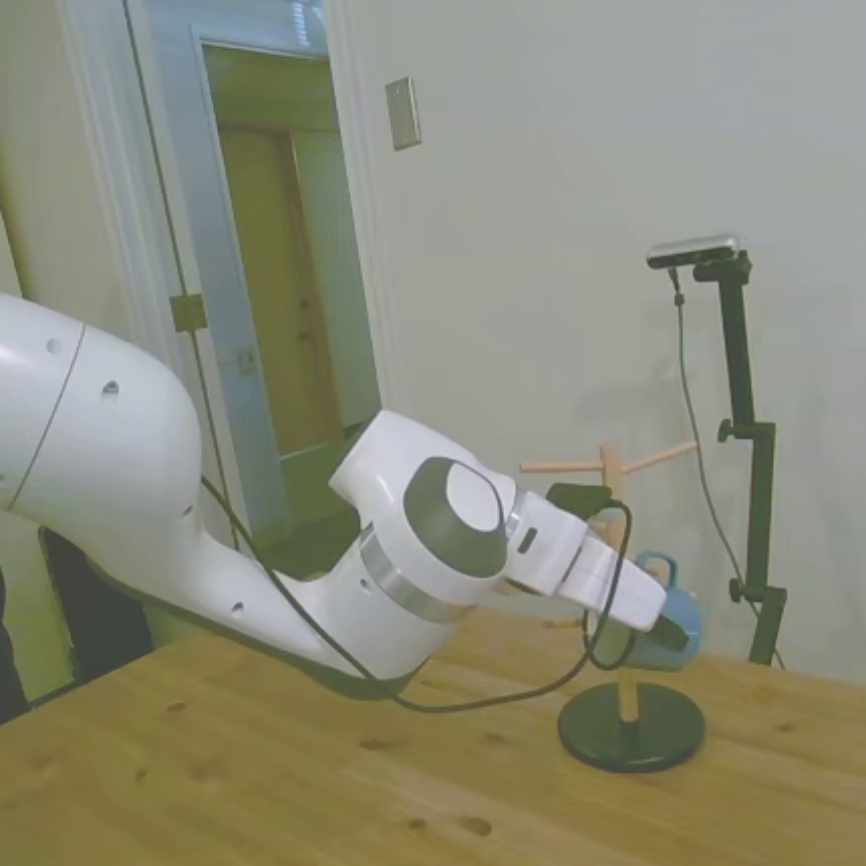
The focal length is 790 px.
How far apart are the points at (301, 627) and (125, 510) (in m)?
0.17
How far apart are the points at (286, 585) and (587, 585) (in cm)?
21.7
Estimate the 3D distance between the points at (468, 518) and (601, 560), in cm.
11.5
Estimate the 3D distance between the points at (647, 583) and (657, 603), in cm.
1.7
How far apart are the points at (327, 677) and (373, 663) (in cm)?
3.8
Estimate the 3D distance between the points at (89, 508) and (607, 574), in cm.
34.9
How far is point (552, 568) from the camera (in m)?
0.57
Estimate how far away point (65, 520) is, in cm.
42.8
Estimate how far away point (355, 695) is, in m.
0.57
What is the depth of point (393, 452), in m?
0.57
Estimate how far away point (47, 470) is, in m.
0.40
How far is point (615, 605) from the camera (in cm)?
57.4
